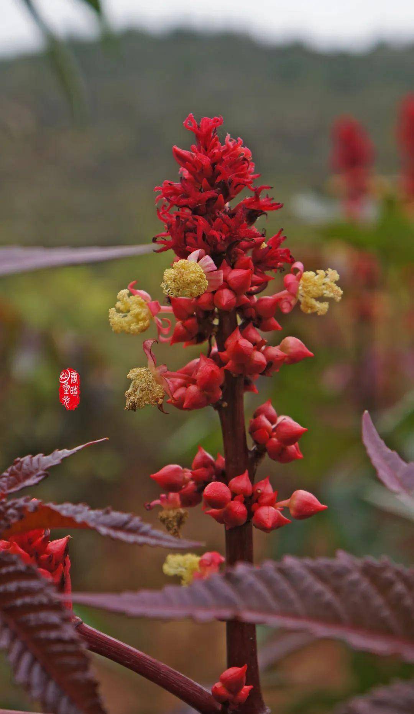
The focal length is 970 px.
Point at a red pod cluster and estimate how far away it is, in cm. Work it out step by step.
Position in the image: (232, 688)
Edges: (225, 703), (244, 665)
Apparent size = √((244 - 225)² + (703 - 665)²) = 42 px
Actual size ≈ 1.3 cm
Distance = focal length × actual size / apparent size = 970 × 1.3 / 42 = 30.0 cm
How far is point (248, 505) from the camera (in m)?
0.302
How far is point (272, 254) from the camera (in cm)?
31.0
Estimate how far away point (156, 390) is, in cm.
30.1
